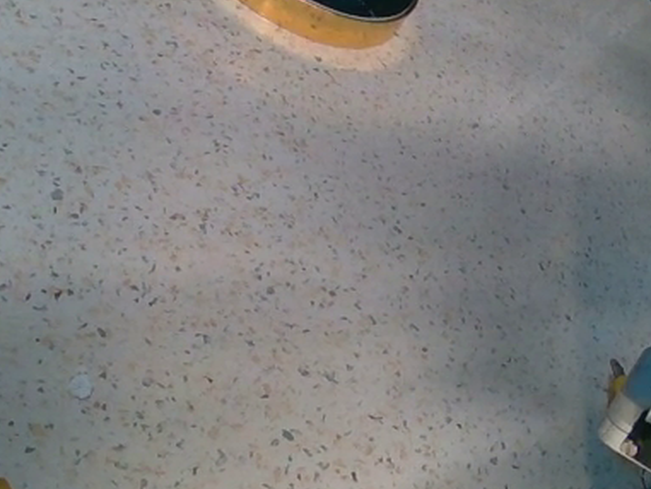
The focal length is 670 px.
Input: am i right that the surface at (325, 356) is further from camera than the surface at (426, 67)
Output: nope
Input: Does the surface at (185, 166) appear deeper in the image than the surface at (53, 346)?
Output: yep
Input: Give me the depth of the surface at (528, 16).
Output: 53.2 centimetres from the camera.
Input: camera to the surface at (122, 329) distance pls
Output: Estimated at 22.4 centimetres.
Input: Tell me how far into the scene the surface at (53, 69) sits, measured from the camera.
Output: I'd say 26.6 centimetres.
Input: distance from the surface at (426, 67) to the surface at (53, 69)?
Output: It comes to 22.6 centimetres.
